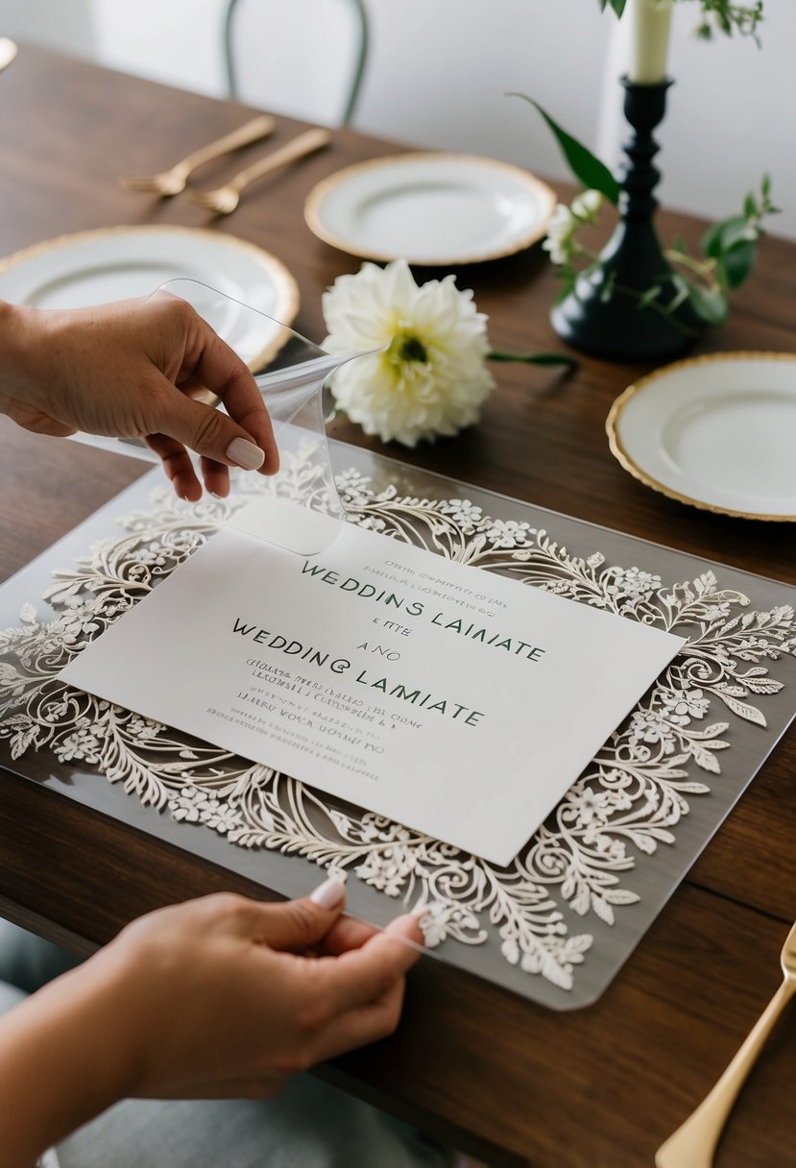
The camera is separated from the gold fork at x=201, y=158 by 1.196 m.
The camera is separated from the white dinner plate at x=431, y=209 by 1.138 m.
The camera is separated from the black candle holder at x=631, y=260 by 0.989 m.
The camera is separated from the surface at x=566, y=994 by 0.691 m.
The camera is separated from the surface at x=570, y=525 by 0.872 m.
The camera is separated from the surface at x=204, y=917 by 0.693 m.
